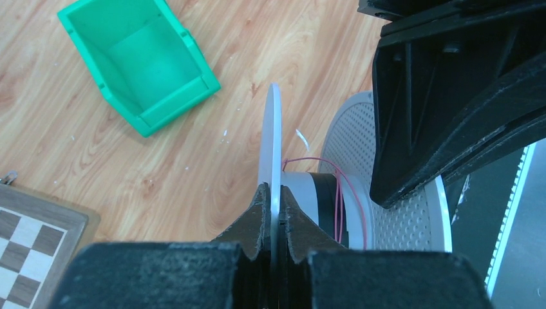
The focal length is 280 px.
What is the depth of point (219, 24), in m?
0.421
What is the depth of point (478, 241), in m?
0.334
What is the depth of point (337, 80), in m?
0.394
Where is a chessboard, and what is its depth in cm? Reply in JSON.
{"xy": [42, 226], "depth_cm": 34.1}
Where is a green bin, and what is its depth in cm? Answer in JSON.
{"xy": [152, 74], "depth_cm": 40.5}
